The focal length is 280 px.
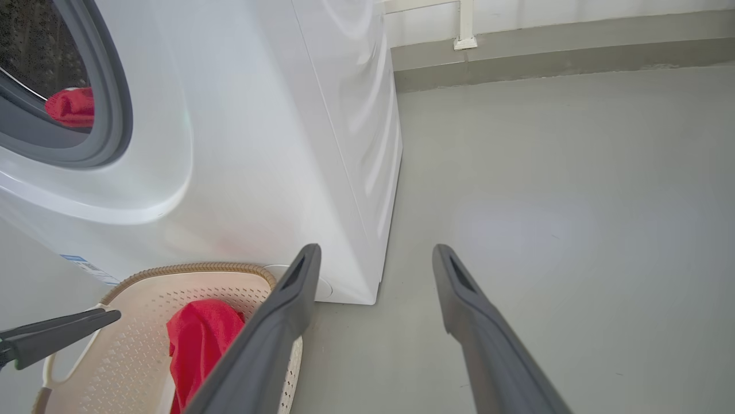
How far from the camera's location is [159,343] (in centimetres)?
41.9

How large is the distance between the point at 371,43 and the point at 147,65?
26.6cm

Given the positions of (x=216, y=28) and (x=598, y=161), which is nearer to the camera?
(x=216, y=28)

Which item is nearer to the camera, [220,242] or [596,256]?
[220,242]

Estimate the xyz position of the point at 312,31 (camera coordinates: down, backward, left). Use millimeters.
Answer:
(-131, -213, 45)

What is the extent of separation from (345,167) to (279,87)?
0.386 feet

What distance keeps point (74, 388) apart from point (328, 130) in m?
0.436

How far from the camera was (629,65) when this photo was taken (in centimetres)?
71.0

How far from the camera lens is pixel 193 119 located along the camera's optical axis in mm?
208

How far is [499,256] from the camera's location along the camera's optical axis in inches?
17.01

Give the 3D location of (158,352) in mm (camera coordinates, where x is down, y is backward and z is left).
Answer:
(229, -414, 327)

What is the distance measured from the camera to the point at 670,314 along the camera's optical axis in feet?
1.072

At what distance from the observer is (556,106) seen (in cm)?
65.7

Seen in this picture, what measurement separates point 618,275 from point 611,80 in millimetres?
567

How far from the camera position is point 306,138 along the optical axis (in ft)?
0.689

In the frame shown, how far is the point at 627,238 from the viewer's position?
40.6cm

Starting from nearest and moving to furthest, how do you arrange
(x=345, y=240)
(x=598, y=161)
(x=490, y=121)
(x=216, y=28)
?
(x=216, y=28), (x=345, y=240), (x=598, y=161), (x=490, y=121)

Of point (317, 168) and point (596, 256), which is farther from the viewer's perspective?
point (596, 256)

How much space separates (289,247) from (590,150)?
0.581 meters

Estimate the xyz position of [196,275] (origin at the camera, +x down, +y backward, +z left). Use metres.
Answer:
(0.101, -0.382, 0.241)

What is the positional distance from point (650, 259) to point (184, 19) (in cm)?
57.3

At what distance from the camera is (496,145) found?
60.7 cm

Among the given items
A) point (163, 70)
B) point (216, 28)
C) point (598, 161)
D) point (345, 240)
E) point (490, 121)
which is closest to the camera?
point (216, 28)
